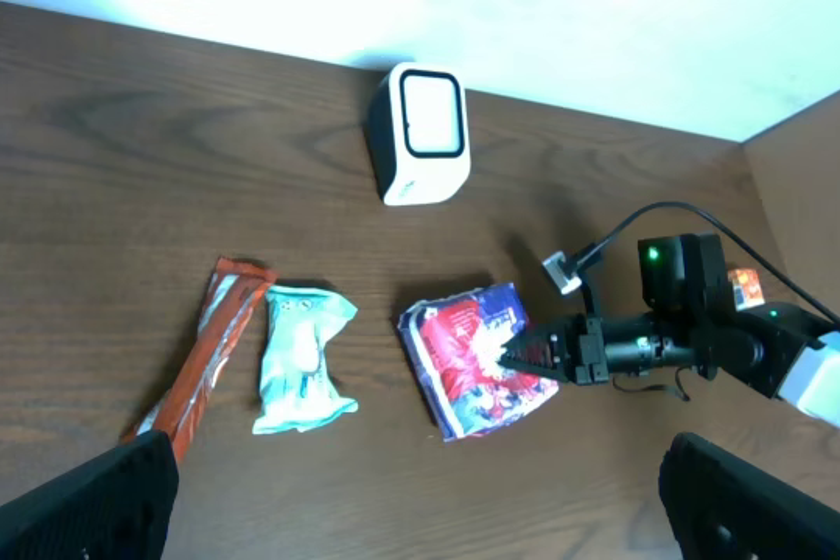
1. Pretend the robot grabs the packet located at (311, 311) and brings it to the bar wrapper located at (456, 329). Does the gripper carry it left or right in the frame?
right
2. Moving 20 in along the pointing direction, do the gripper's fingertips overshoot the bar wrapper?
yes
